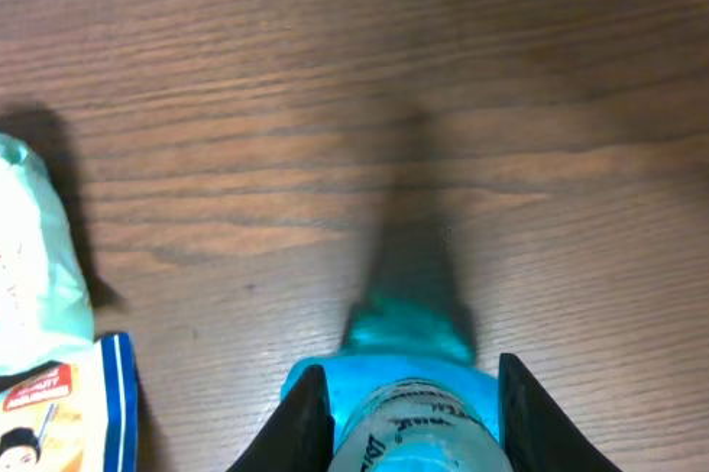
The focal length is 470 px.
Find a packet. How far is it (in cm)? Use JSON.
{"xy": [19, 322], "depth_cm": 21.1}
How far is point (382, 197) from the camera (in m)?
0.245
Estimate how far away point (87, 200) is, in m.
0.247
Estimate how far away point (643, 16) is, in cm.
24.6
